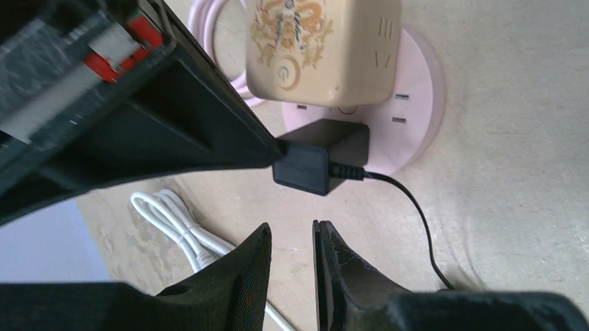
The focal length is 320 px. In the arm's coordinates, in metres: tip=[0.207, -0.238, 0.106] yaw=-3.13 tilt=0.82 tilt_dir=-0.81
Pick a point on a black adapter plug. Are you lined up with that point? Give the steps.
Black adapter plug: at (328, 144)
Spot straight below the gripper: (382, 180)
Gap right in the picture ≈ 0.003 m
Gap up in the picture ≈ 0.036 m
Picture right, in the arm's axes = (cos(yaw), sin(yaw)) = (cos(-3.13), sin(-3.13)) = (-1.000, -0.012)
Picture up, in the arm's axes = (-sin(yaw), cos(yaw)) = (0.012, -1.000)
Move = gap right · picture right + gap up · picture up = 0.003 · (-1.000, -0.012) + 0.036 · (0.012, -1.000) = (-0.003, -0.036) m
New position = tip + move = (0.207, -0.238) + (-0.003, -0.036) = (0.204, -0.274) m
Length of the move = √((-0.003)² + (-0.036)²) = 0.036 m
Lined up (within 0.02 m)? 0.036 ≥ 0.02, so no
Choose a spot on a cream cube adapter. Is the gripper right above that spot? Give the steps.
Cream cube adapter: at (323, 42)
Spot straight below the gripper: (382, 180)
Gap right in the picture ≈ 0.008 m (as if seen from straight overhead; perspective puts the point's pixel left of the landing spot)
Gap up in the picture ≈ 0.080 m
Picture right, in the arm's axes = (cos(yaw), sin(yaw)) = (cos(-3.13), sin(-3.13)) = (-1.000, -0.012)
Picture up, in the arm's axes = (-sin(yaw), cos(yaw)) = (0.012, -1.000)
Move = gap right · picture right + gap up · picture up = 0.008 · (-1.000, -0.012) + 0.080 · (0.012, -1.000) = (-0.007, -0.080) m
New position = tip + move = (0.207, -0.238) + (-0.007, -0.080) = (0.200, -0.318) m
Length of the move = √((-0.007)² + (-0.080)²) = 0.080 m
Lined up (within 0.02 m)? 0.080 ≥ 0.02, so no
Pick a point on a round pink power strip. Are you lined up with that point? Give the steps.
Round pink power strip: at (404, 119)
Spot straight below the gripper: (382, 180)
Gap right in the picture ≈ 0.022 m
Gap up in the picture ≈ 0.046 m
Picture right, in the arm's axes = (cos(yaw), sin(yaw)) = (cos(-3.13), sin(-3.13)) = (-1.000, -0.012)
Picture up, in the arm's axes = (-sin(yaw), cos(yaw)) = (0.012, -1.000)
Move = gap right · picture right + gap up · picture up = 0.022 · (-1.000, -0.012) + 0.046 · (0.012, -1.000) = (-0.021, -0.046) m
New position = tip + move = (0.207, -0.238) + (-0.021, -0.046) = (0.186, -0.284) m
Length of the move = √((-0.021)² + (-0.046)²) = 0.051 m
Lined up (within 0.02 m)? 0.051 ≥ 0.02, so no
